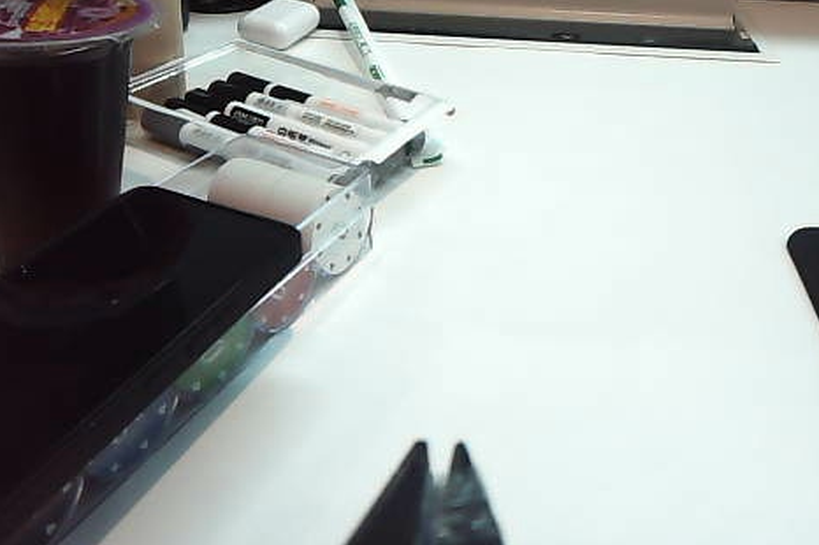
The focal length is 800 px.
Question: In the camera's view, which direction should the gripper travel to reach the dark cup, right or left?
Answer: Left

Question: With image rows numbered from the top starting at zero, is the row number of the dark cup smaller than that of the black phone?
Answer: Yes

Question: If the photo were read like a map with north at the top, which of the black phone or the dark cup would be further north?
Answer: The dark cup

